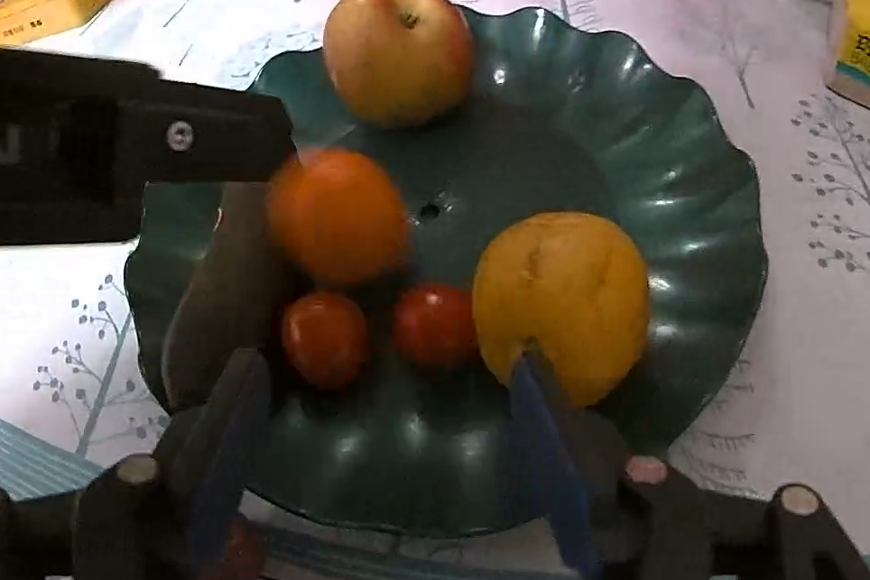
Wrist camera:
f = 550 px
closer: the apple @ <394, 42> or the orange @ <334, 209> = orange
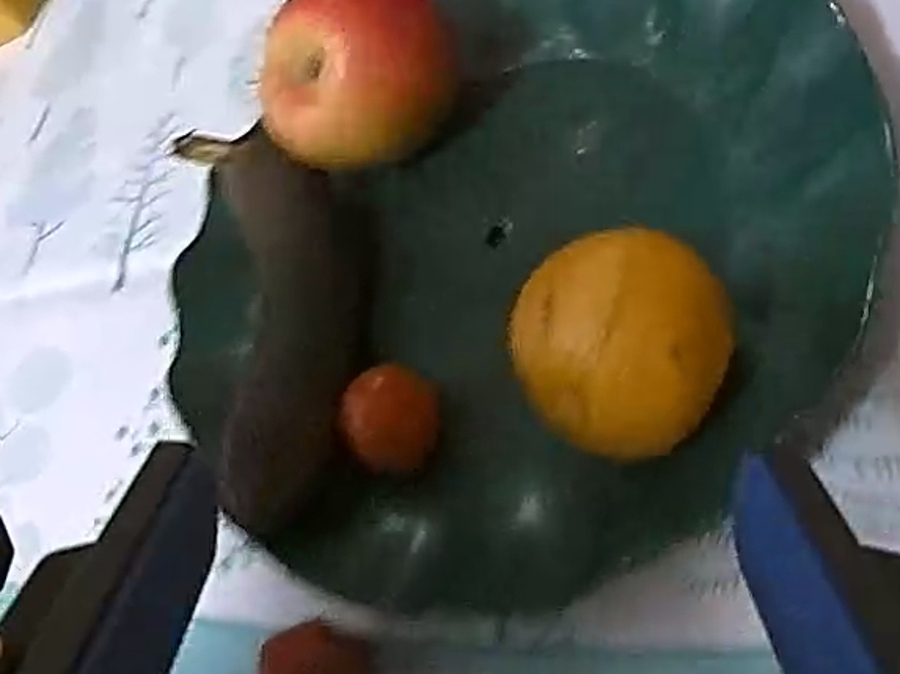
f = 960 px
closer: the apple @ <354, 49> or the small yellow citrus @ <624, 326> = small yellow citrus
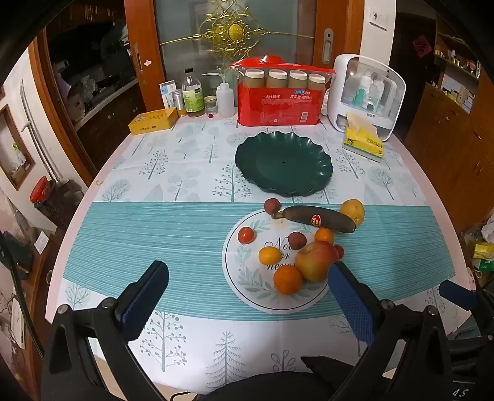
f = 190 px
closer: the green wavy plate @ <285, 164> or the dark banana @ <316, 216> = dark banana
